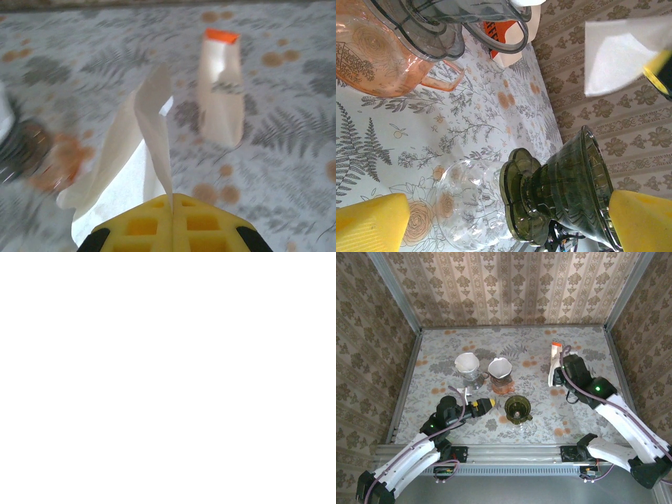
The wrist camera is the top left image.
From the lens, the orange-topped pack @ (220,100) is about 38.4 centimetres away.
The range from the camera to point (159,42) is 46.9 centimetres.
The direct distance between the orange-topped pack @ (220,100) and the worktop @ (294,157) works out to 15.7 centimetres.
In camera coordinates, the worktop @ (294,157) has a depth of 33.5 centimetres.
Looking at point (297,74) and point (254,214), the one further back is point (297,74).
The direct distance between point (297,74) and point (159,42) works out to 29.6 centimetres.
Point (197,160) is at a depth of 35.0 centimetres.
